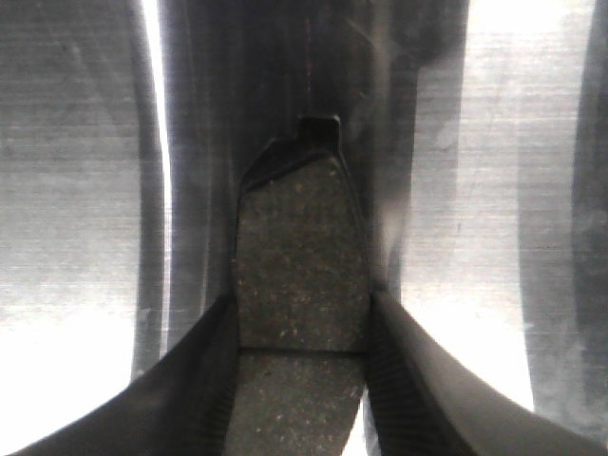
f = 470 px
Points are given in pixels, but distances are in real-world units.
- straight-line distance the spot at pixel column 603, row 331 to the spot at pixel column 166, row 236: 0.128 m.
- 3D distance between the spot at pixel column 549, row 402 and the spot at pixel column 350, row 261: 0.090 m.
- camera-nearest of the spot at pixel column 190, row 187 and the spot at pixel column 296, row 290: The spot at pixel column 296, row 290.
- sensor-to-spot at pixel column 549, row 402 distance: 0.146 m.
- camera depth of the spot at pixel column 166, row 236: 0.136 m.
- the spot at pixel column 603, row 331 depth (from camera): 0.135 m.
